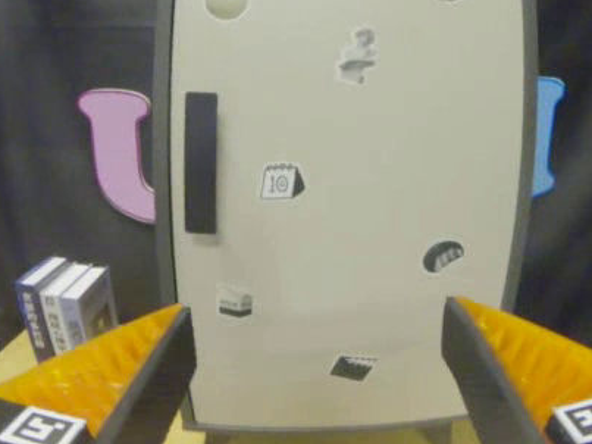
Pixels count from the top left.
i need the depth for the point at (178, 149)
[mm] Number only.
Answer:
394
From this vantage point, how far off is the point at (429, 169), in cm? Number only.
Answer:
41
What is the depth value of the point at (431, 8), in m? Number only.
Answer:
0.36
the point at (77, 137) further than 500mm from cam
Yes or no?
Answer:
Yes.
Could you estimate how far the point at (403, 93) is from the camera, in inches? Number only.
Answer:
15
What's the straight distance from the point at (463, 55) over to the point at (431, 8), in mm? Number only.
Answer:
55
